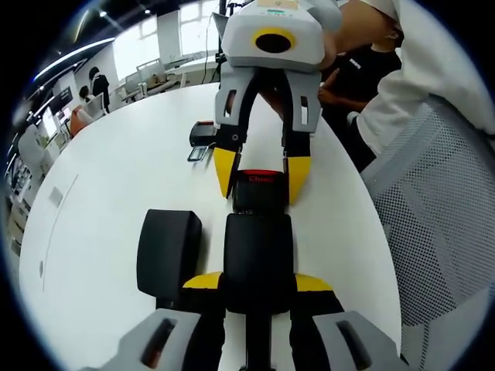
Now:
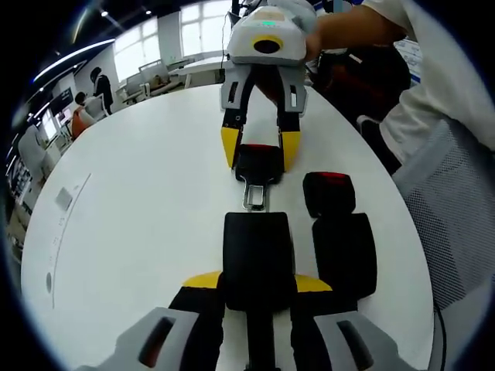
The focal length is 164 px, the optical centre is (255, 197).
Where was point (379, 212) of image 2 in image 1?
[329, 214]
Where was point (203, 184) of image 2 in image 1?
[150, 182]
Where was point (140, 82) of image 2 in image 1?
[138, 81]
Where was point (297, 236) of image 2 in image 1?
[215, 234]
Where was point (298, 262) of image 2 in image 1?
[209, 260]
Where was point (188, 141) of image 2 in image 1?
[151, 143]
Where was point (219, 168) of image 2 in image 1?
[166, 167]
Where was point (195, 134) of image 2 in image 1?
[159, 135]
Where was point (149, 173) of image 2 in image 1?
[117, 173]
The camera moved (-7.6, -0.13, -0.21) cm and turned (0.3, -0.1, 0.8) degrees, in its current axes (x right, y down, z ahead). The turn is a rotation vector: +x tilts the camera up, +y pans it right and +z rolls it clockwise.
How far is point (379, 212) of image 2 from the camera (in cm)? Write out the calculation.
Same point in image 1: (329, 214)
Lens distortion: too large to triangulate
Estimated depth ≈ 16.1 cm
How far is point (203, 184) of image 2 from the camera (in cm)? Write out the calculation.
Same point in image 1: (150, 182)
Lens distortion: too large to triangulate
Estimated depth ≈ 18.6 cm
